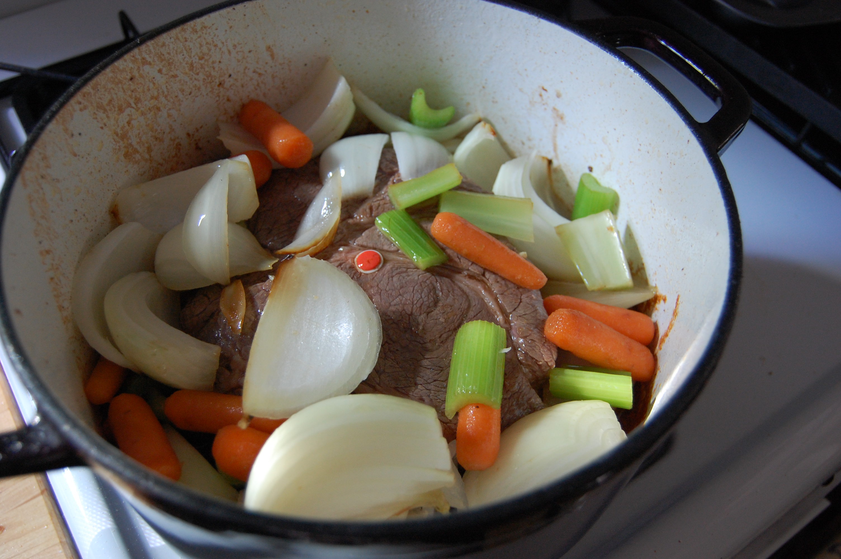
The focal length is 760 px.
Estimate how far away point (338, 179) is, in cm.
37.6
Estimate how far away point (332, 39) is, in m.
0.394
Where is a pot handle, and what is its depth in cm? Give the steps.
Pixel: (686, 67)
Endpoints: (587, 20), (747, 121)
Size in pixels = √((747 − 587)² + (121 − 20)²) = 189 px
Physical size ≈ 8.4 cm
Depth = focal length × physical size ÷ size in pixels = 760 × 8.4 ÷ 189 = 33.8 cm
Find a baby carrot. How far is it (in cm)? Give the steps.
Pixel: (210, 412)
Endpoints: (164, 405), (285, 420)
Size in pixels = √((285 − 164)² + (420 − 405)²) = 122 px
Physical size ≈ 5.0 cm
Depth = focal length × physical size ÷ size in pixels = 760 × 5.0 ÷ 122 = 31.1 cm
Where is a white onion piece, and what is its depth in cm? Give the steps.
Pixel: (351, 459)
Endpoints: (250, 476), (444, 444)
Size in pixels = √((444 − 250)² + (476 − 444)²) = 197 px
Physical size ≈ 6.9 cm
Depth = focal length × physical size ÷ size in pixels = 760 × 6.9 ÷ 197 = 26.6 cm
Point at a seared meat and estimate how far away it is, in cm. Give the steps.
Pixel: (396, 301)
Endpoints: (197, 291), (552, 356)
Size in pixels = √((552 − 197)² + (356 − 291)²) = 361 px
Physical size ≈ 16.4 cm
Depth = focal length × physical size ÷ size in pixels = 760 × 16.4 ÷ 361 = 34.5 cm
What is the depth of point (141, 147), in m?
0.363
